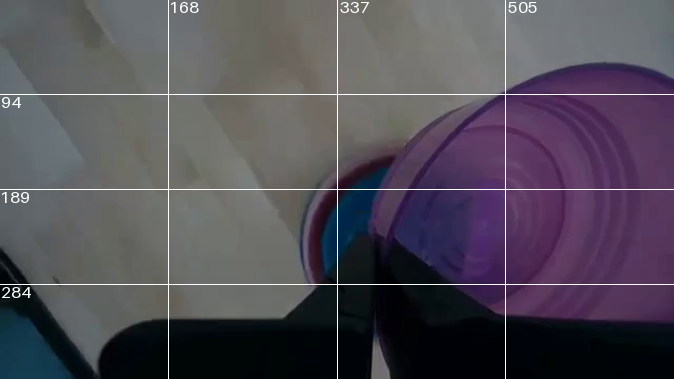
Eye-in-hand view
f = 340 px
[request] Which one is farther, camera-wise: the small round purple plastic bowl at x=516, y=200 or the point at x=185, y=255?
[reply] The point at x=185, y=255 is farther.
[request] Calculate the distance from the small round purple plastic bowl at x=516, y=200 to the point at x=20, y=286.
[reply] Around 44.0 cm.
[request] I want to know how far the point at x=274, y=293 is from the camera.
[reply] About 35.1 cm.
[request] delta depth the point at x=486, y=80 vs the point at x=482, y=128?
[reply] 21.0 cm farther.
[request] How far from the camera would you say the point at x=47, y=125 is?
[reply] That's 33.1 cm.
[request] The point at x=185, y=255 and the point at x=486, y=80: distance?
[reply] Close to 35.1 cm.
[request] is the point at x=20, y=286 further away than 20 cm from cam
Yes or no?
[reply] Yes.
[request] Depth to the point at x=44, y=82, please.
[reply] Roughly 32.8 cm.
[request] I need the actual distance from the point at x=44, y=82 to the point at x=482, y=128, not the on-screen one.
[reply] Best guess: 40.0 cm.
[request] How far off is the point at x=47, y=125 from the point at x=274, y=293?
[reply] Around 27.6 cm.
